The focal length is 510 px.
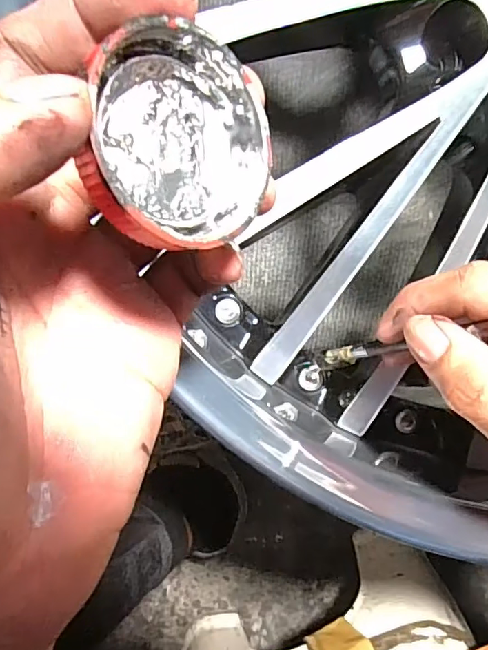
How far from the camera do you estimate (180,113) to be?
115 mm

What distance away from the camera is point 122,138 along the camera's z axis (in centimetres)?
10.6

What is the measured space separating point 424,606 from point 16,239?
21.13 inches

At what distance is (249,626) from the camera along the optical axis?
2.129 ft

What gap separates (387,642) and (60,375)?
473mm

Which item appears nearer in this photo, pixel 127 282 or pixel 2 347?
pixel 2 347

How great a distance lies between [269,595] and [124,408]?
2.024 ft

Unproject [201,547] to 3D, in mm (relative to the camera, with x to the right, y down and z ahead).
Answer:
(-43, 225, 516)

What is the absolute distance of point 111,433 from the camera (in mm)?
127

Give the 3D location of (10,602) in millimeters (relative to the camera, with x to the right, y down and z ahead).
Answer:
(-46, 55, 100)

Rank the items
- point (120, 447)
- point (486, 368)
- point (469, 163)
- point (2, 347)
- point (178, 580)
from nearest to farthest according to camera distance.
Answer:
1. point (2, 347)
2. point (120, 447)
3. point (486, 368)
4. point (469, 163)
5. point (178, 580)

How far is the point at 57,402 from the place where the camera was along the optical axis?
0.392 ft

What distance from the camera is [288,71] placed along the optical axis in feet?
1.447

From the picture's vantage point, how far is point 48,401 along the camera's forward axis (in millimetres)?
118

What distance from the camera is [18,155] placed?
7.8 cm

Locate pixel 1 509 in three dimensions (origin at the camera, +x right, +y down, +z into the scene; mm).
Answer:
(-43, 33, 90)

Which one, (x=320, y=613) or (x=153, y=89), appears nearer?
(x=153, y=89)

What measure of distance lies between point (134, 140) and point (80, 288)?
43 mm

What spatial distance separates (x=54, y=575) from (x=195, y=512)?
425 millimetres

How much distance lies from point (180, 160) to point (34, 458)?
73 mm

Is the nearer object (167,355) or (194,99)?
(194,99)

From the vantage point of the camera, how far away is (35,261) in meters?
0.122

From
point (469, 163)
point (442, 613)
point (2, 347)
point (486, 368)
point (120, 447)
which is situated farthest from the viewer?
point (442, 613)
